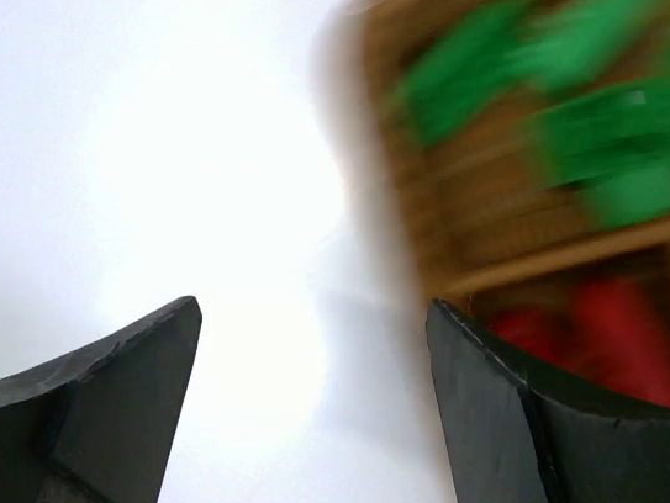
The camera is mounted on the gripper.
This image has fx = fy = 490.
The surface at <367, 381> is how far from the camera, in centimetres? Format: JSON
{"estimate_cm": 25.1}
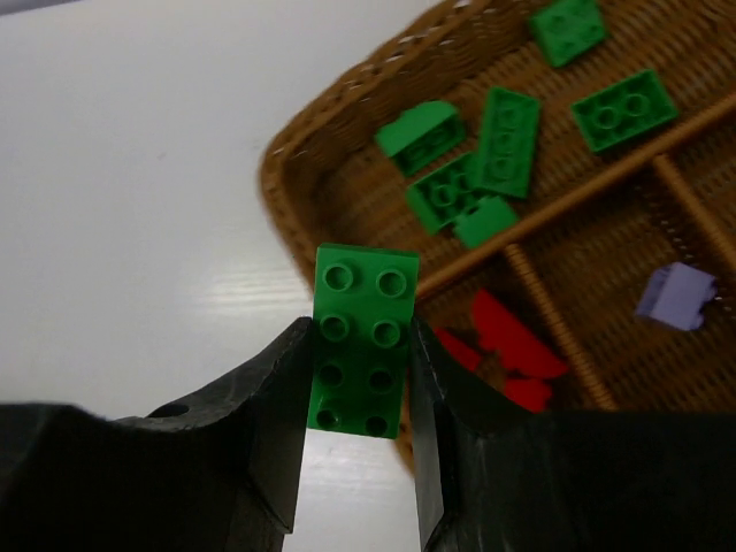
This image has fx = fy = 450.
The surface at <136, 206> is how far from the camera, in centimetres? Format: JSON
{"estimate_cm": 35.3}
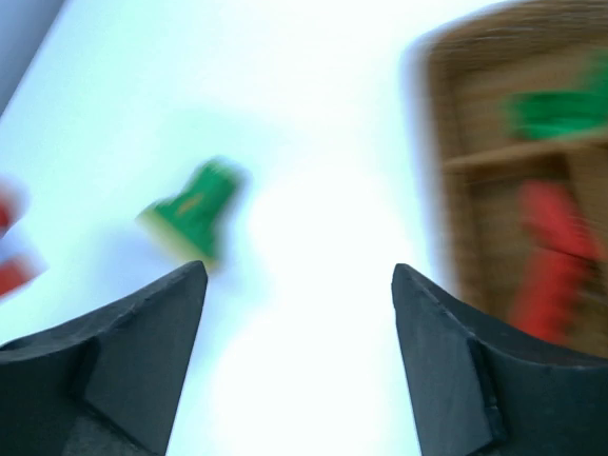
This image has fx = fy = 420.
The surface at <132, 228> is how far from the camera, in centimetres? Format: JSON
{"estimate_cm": 48.0}
